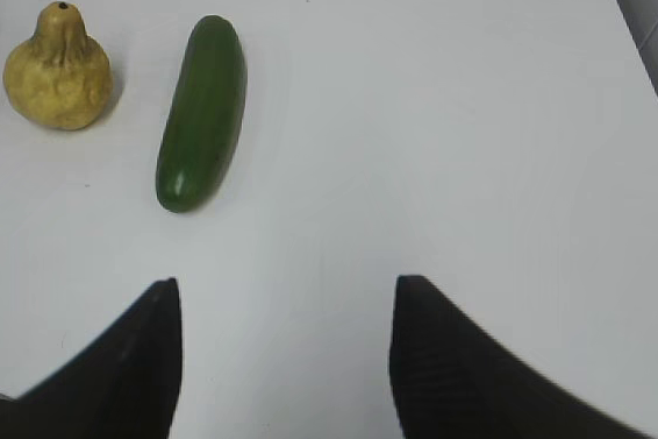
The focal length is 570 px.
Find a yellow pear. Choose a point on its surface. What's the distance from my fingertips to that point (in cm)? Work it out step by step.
Where the fingertips would meet: at (286, 316), depth ~ 12.1 cm
Yellow pear: at (58, 83), depth ~ 39.0 cm
Forward = object depth - fingertip depth = 39.0 - 12.1 = 26.9 cm
Right of the fingertips ~ -15.7 cm
Down from the fingertips ~ -10.2 cm
Total distance = sqrt(forward**2 + right**2 + down**2) = sqrt(26.9**2 + (-15.7)**2 + (-10.2)**2) = 32.8 cm
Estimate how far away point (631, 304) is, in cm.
36.1
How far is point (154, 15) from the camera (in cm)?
50.9
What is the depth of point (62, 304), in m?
0.355
